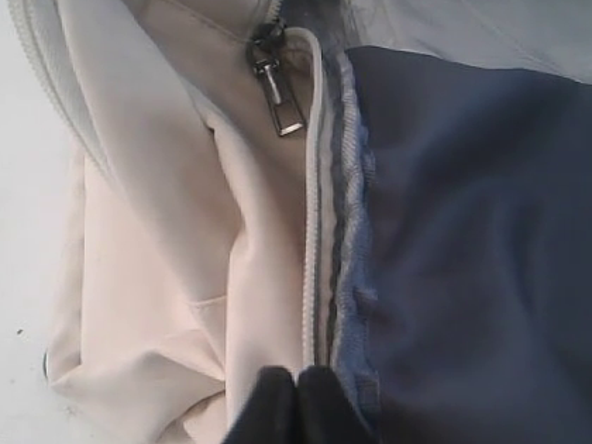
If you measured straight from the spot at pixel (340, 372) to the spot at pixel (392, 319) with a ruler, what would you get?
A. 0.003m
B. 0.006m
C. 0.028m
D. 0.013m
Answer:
C
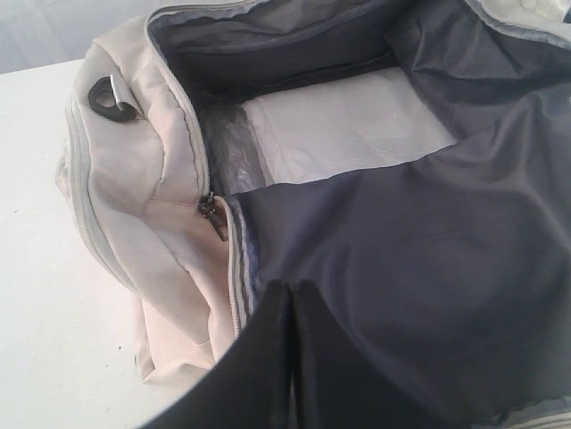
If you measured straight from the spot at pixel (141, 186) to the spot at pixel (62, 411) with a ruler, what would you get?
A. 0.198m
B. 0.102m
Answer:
A
